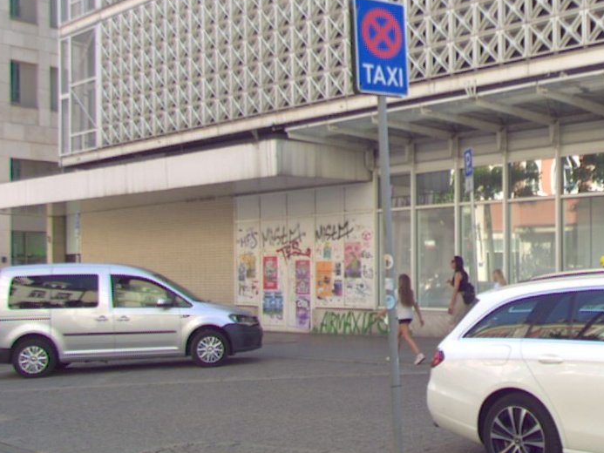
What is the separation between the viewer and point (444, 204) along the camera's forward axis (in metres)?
21.3

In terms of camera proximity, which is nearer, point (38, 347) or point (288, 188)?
point (38, 347)

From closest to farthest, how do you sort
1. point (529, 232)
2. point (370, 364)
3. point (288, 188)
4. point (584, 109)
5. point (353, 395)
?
1. point (353, 395)
2. point (370, 364)
3. point (584, 109)
4. point (529, 232)
5. point (288, 188)

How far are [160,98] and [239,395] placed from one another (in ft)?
51.3

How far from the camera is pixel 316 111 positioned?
2043 cm

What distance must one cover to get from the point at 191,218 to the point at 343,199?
21.9 feet

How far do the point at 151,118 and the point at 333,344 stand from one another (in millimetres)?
10536

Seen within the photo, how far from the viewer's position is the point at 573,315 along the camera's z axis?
5909 mm

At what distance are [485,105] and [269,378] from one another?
5.87 metres

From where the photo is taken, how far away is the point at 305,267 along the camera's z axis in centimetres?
2206

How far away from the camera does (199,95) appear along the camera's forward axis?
24.3 m

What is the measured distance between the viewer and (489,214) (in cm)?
2025

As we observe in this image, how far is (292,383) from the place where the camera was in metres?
12.1

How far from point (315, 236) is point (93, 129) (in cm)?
1012

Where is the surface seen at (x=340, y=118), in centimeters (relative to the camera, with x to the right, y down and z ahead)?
(79, -206, 1739)

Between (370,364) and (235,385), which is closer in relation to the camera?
(235,385)

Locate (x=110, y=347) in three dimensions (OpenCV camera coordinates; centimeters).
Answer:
(-301, 191, 1480)

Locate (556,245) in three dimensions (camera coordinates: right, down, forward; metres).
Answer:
(4.83, 0.33, 16.04)

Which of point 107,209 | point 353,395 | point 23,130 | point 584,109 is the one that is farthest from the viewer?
point 23,130

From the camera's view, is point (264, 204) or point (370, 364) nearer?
point (370, 364)

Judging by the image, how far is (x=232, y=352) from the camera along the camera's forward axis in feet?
49.1

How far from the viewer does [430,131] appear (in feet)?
58.2

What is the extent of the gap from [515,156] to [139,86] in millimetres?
13368
